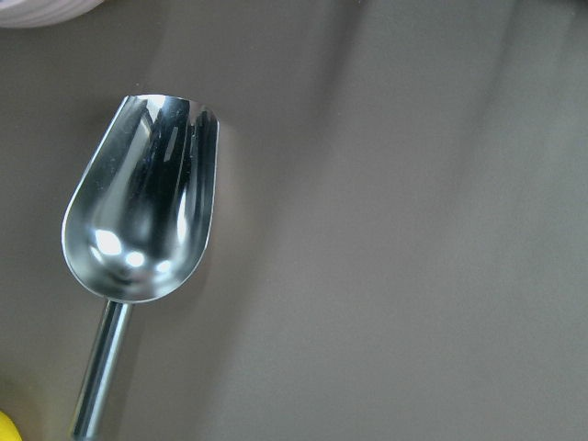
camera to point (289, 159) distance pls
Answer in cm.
around 31.0 cm
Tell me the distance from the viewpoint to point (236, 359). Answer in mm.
around 322 mm
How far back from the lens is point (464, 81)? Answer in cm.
around 29.9 cm
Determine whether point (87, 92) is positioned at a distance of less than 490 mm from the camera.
yes
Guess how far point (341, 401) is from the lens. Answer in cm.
around 31.9 cm
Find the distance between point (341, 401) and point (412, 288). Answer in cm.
around 10.1 cm
